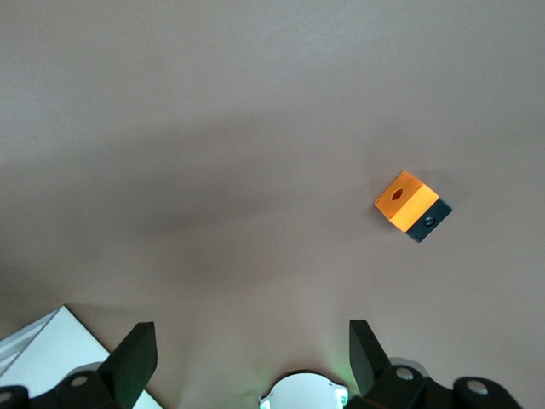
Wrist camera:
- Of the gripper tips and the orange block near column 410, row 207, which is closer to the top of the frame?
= the orange block near column 410, row 207
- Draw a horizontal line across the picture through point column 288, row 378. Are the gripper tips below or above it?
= above
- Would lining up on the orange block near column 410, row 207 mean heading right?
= yes
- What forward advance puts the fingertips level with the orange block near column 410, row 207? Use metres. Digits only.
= 0.308
